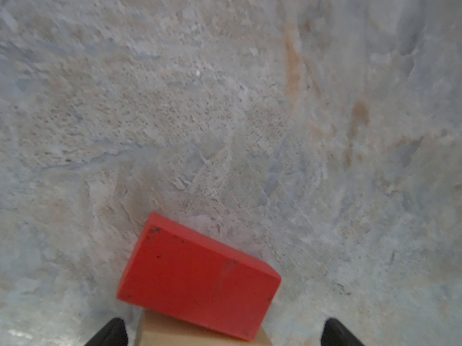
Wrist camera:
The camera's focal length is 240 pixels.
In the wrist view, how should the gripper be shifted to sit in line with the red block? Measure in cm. 2 left and 2 up
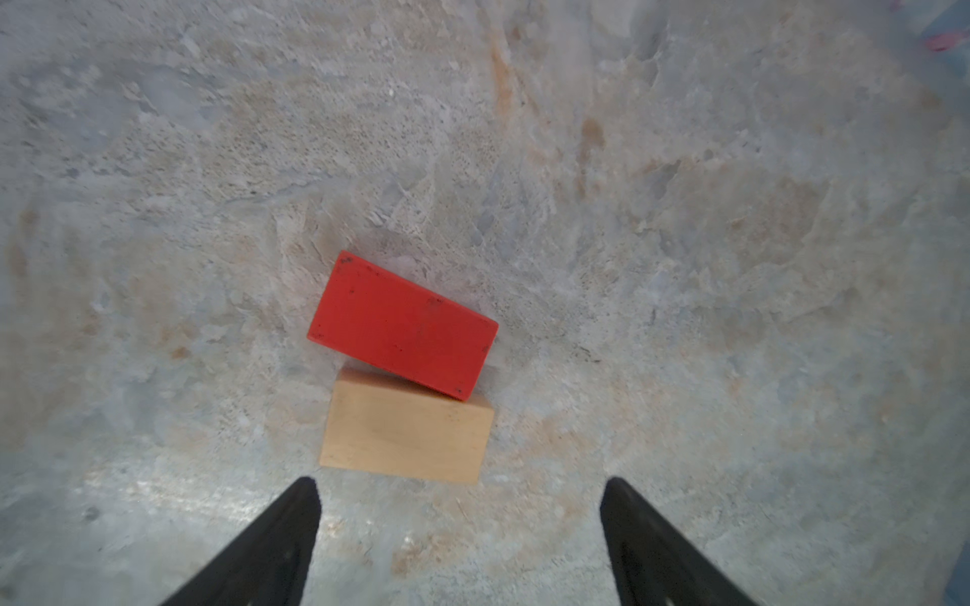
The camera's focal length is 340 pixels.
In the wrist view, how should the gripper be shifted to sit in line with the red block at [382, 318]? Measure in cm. 3 left and 3 up
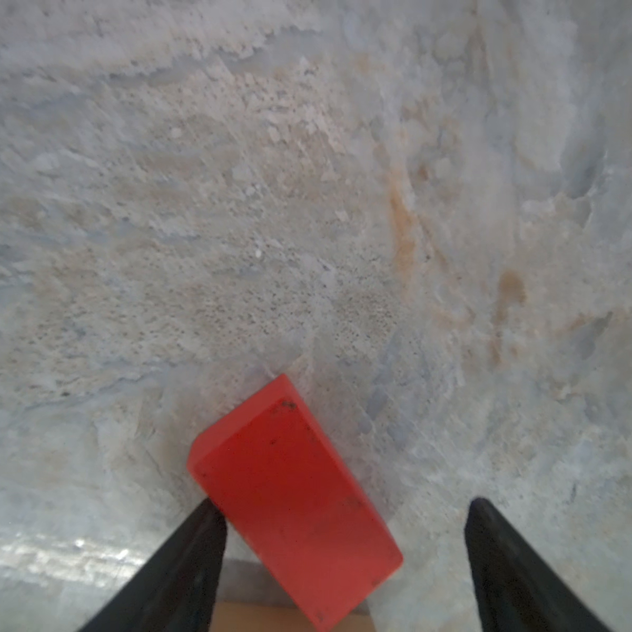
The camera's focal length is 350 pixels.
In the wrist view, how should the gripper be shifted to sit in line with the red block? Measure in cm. 2 left and 2 up
